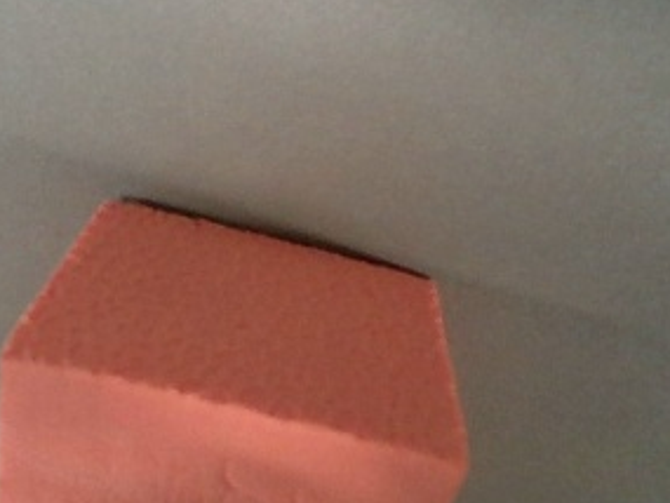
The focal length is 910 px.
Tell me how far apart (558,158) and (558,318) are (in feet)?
0.10

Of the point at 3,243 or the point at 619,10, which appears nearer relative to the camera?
the point at 619,10

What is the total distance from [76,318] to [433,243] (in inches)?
2.63

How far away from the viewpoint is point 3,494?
0.11 metres

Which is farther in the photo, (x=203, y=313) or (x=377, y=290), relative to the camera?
(x=377, y=290)

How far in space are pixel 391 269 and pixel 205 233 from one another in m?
0.03

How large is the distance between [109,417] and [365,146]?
0.216 feet

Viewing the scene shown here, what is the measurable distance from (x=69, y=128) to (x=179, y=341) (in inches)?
2.31

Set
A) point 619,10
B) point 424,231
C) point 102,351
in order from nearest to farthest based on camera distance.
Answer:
point 102,351 < point 619,10 < point 424,231

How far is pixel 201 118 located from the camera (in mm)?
152

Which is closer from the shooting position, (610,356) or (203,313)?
(203,313)

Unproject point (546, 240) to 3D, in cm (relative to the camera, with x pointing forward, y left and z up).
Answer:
(15.5, -3.5, 0.2)

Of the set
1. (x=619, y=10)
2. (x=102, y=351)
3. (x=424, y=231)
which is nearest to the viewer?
(x=102, y=351)

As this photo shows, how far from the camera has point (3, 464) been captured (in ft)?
0.36

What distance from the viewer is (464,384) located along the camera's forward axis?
0.562ft

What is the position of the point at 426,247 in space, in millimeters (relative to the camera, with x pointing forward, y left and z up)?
(158, -15, 0)

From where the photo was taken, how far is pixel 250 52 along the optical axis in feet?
0.47

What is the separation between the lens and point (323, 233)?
16.0cm

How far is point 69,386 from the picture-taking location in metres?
0.10

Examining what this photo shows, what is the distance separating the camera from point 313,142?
15.1 centimetres

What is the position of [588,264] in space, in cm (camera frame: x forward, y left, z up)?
(15.5, -4.2, -0.2)

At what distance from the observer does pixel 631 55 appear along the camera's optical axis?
0.452ft
